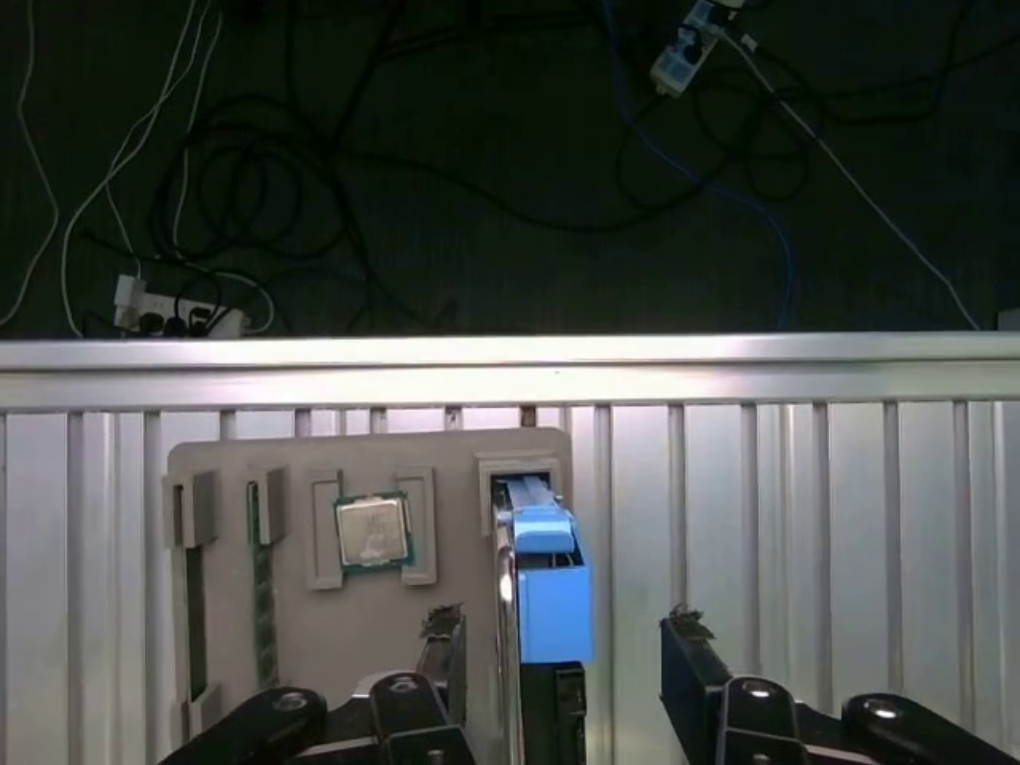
Out of the grey fixture plate located at (214, 464) and the disk located at (539, 572), which is closer in?
Answer:
disk
I want to know how far the processor chip located at (368, 529) is from the camera. Report lengths in cm. Number only.
Answer:
31.2
how wide is the processor chip located at (368, 529), more than 1cm? Answer yes or no.
Answer:
yes
Compute the depth of the memory stick located at (257, 582) in camera coordinates. Report lengths in cm. Number only.
Answer:
30.3
